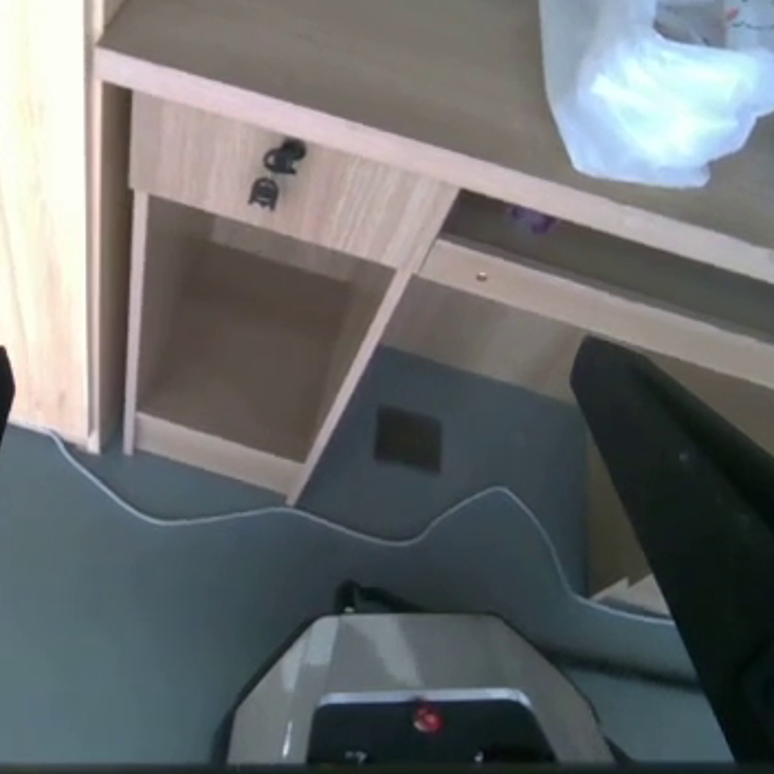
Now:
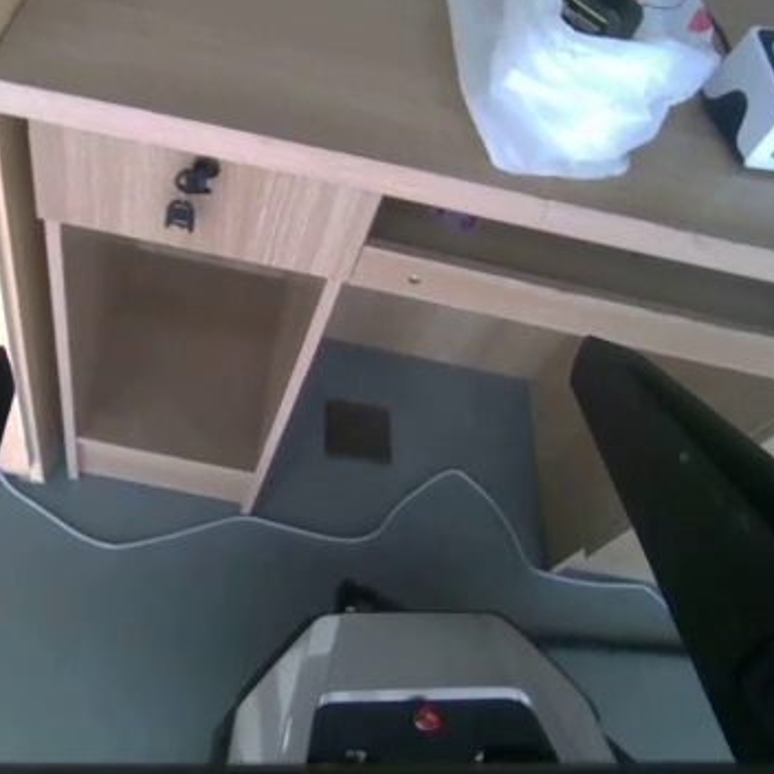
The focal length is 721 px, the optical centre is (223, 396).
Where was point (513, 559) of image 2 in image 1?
[553, 582]
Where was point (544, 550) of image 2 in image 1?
[586, 577]
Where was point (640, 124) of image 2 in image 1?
[725, 131]
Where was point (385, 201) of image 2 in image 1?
[462, 194]
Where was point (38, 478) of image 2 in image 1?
[95, 449]
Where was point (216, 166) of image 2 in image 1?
[303, 148]
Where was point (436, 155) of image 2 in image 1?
[518, 152]
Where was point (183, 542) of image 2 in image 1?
[227, 525]
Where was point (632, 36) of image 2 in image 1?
[722, 48]
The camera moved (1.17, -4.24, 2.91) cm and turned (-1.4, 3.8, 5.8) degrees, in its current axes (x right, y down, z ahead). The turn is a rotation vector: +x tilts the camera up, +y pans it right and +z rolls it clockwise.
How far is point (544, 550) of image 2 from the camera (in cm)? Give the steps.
Match in image 1: (586, 577)
Lens distortion: small
With the camera's turn undone = (586, 577) rotated by (1.4, -3.8, -5.8) degrees = (541, 519)
Shift in y = 519 - 550 = -31 px
Pixels from centre = 519 - 396 = 123 px
Depth = (focal length * move down - pixels from centre * move ahead) / shift = (721 * (-4.24) - 123 * 2.91) / (-31) = (-3057.04 - 357.93) / (-31) = -3414.97 / (-31) = 110.2 cm
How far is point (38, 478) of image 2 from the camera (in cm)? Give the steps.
Match in image 1: (95, 449)
Lens distortion: small
With the camera's turn undone = (95, 449) rotated by (1.4, -3.8, -5.8) degrees = (51, 447)
Shift in y = 447 - 478 = -31 px
Pixels from centre = 447 - 396 = 51 px
Depth = (focal length * move down - pixels from centre * move ahead) / shift = (721 * (-4.24) - 51 * 2.91) / (-31) = (-3057.04 - 148.41) / (-31) = -3205.45 / (-31) = 103.4 cm
